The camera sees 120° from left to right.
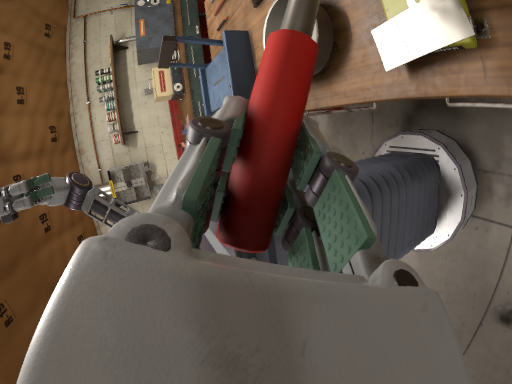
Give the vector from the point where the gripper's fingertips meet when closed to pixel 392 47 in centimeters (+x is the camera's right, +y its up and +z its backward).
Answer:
(21.5, 21.3, -17.1)

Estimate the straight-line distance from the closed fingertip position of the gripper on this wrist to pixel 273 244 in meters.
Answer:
0.419

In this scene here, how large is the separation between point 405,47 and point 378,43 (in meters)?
0.055

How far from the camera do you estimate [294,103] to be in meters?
0.105

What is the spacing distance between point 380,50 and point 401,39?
0.153ft

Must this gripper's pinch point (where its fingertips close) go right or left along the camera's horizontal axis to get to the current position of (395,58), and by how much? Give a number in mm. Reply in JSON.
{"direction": "right", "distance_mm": 219}

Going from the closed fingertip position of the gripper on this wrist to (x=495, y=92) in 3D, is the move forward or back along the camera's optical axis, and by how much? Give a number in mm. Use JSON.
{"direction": "forward", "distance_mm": 72}

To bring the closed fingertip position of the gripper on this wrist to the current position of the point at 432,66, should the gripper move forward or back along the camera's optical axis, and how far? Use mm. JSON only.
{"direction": "forward", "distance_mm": 153}

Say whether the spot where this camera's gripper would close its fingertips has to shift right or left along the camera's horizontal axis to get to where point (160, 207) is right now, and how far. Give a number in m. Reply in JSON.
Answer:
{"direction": "left", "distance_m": 0.024}

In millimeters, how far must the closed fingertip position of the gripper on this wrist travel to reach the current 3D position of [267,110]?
31

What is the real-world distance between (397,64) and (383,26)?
0.234 feet

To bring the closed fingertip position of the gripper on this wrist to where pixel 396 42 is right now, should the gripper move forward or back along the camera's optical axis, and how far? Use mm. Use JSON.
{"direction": "forward", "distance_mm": 161}

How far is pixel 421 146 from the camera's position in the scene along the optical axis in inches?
34.86

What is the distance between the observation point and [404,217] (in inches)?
28.74

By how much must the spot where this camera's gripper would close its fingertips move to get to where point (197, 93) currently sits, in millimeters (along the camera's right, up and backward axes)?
(-553, 910, -1999)

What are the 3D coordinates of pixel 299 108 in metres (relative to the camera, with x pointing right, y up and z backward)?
(0.020, 0.039, -0.107)

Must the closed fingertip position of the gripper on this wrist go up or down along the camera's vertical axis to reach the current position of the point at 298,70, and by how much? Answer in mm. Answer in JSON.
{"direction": "up", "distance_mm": 39}

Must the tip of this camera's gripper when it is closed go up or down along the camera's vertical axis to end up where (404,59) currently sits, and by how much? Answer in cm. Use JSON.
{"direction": "up", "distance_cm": 18.7}

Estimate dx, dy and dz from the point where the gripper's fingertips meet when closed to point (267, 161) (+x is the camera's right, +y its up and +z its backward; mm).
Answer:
(3, -4, 23)

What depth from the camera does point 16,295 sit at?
3.607ft
